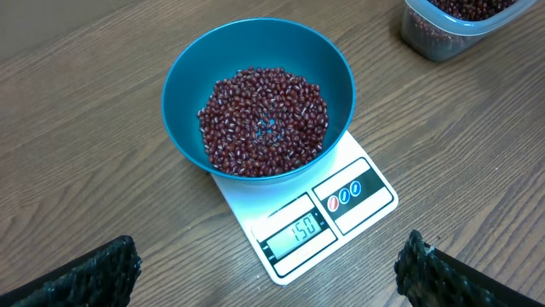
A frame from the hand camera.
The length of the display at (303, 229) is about 2 inches.
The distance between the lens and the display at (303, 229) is 11 inches.
